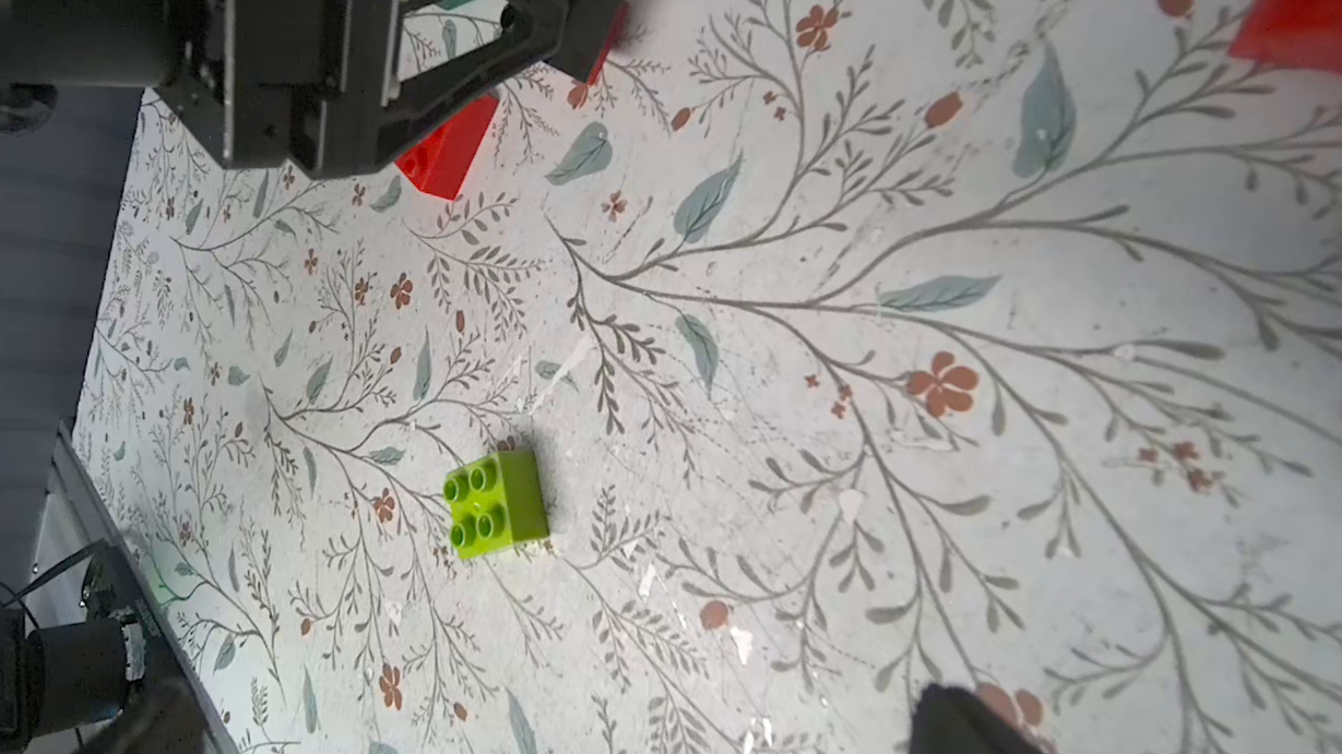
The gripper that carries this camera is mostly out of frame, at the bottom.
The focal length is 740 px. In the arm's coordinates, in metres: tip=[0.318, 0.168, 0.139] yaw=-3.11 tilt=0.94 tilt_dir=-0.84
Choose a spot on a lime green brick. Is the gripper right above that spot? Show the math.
Lime green brick: at (491, 491)
Going straight down, the gripper lands at: (904, 601)
Gap right in the image ≈ -0.140 m
Gap up in the image ≈ 0.023 m
Image right, in the arm's axes = (cos(yaw), sin(yaw)) = (cos(-3.11), sin(-3.11)) = (-1.000, -0.032)
Image up, in the arm's axes = (-sin(yaw), cos(yaw)) = (0.032, -1.000)
Move = gap right × image right + gap up × image up = -0.140 × (-1.000, -0.032) + 0.023 × (0.032, -1.000) = (0.141, -0.019) m
New position = tip + move = (0.318, 0.168) + (0.141, -0.019) = (0.459, 0.149) m
Distance to move = √(0.141² + (-0.019)²) = 0.142 m
Lined up (within 0.02 m)? 0.142 ≥ 0.02, so no
